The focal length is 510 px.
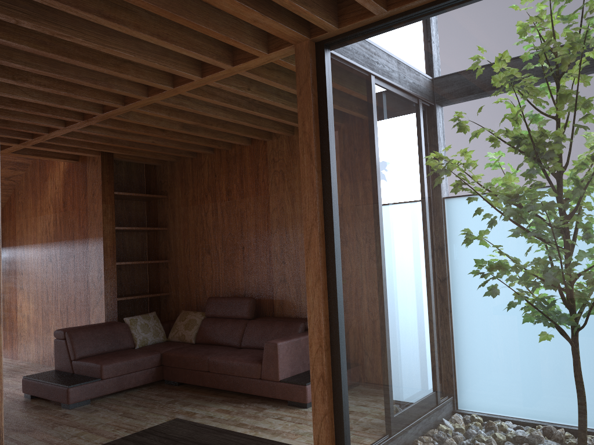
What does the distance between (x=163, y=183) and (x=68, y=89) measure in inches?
106

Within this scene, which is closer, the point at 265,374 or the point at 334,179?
the point at 334,179

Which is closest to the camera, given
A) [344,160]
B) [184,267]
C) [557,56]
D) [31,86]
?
[557,56]

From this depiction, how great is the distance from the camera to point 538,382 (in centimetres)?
212

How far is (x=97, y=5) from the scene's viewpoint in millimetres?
2400

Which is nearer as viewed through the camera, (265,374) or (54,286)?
(265,374)

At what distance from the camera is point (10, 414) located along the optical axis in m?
4.05

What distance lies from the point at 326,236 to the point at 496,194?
898mm

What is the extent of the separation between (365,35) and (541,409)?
1932 millimetres

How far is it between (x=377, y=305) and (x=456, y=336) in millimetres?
415

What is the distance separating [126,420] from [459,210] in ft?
9.39

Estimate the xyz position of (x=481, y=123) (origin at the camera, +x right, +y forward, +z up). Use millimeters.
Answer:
(781, 2278, 454)

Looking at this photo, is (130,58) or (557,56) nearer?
(557,56)

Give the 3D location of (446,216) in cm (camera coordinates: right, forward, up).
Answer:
(65, 237, 4)

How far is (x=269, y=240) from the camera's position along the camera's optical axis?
5.09 metres

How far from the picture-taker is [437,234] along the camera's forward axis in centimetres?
239

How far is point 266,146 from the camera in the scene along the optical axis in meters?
5.14

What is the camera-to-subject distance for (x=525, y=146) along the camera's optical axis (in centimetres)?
217

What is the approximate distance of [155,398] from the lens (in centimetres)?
432

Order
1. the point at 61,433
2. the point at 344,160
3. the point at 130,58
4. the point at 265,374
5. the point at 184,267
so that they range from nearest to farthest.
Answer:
the point at 344,160, the point at 130,58, the point at 61,433, the point at 265,374, the point at 184,267

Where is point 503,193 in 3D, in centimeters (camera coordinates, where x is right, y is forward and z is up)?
(85, 222, 14)

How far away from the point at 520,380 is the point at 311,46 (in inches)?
76.3

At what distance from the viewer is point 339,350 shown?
2.68 metres
